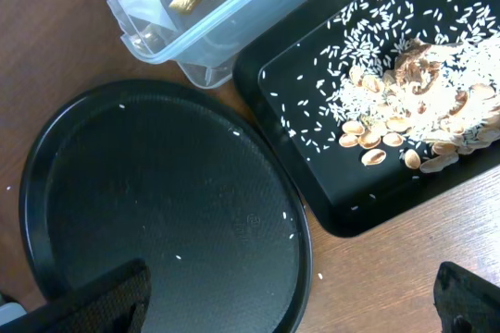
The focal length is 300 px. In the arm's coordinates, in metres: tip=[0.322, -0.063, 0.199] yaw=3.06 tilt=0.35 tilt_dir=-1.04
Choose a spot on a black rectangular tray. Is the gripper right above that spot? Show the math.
Black rectangular tray: at (356, 194)
Where the gripper would land: (335, 173)
Offset right in the image ~ 0.021 m
Offset up in the image ~ -0.020 m
Image right, in the arm's axes = (cos(yaw), sin(yaw)) = (cos(3.06), sin(3.06)) = (-0.997, 0.082)
Image up, in the arm's axes = (-sin(yaw), cos(yaw)) = (-0.082, -0.997)
Move = offset right * image right + offset up * image up = 0.021 * (-0.997, 0.082) + (-0.020) * (-0.082, -0.997) = (-0.019, 0.022) m
New position = tip + move = (0.322, -0.063) + (-0.019, 0.022) = (0.303, -0.041) m
Length of the move = sqrt((-0.019)**2 + 0.022**2) = 0.029 m
Lined up (within 0.02 m)? 0.029 >= 0.02, so no
